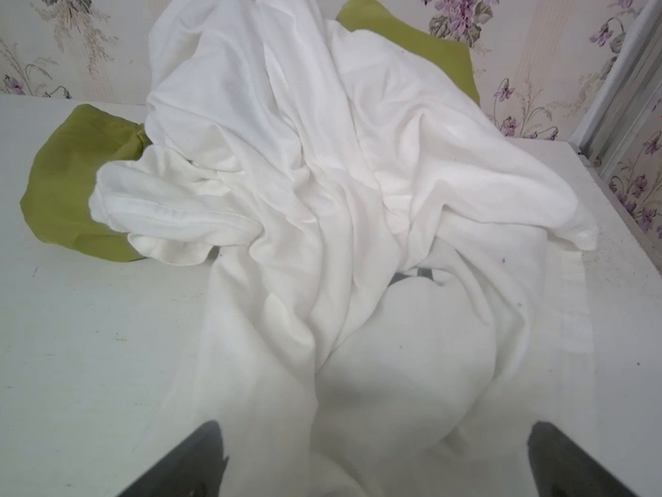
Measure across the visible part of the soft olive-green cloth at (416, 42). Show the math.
Real size ≈ 11.6 cm
Edge pixels: (346, 2), (473, 75)
Size in the image = √((473 - 346)² + (75 - 2)²) = 146 px
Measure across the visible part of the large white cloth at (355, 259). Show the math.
Real size ≈ 30.9 cm
Edge pixels: (159, 259), (579, 259)
Size in the image = 579 - 159 = 420 px
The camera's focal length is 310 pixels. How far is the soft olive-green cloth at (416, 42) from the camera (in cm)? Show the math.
Depth = focal length × real size / size in the image = 310 × 11.6 / 146 = 24.6 cm
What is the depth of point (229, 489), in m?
0.112
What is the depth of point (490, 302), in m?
0.167
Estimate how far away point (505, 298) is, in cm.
16.8
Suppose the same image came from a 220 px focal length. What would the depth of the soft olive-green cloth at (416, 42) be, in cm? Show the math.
Depth = focal length × real size / size in the image = 220 × 11.6 / 146 = 17.5 cm
